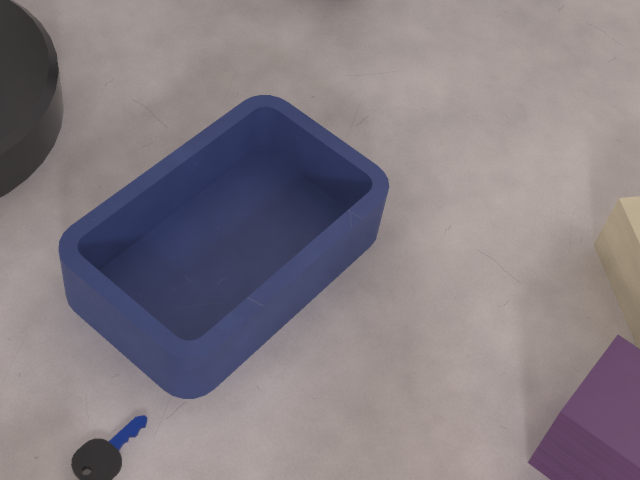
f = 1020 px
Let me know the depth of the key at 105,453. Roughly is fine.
Its depth is about 410 millimetres.
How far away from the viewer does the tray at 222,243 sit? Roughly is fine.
I'd estimate 479 millimetres.
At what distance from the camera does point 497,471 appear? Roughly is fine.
The camera is 428 millimetres from point 497,471.
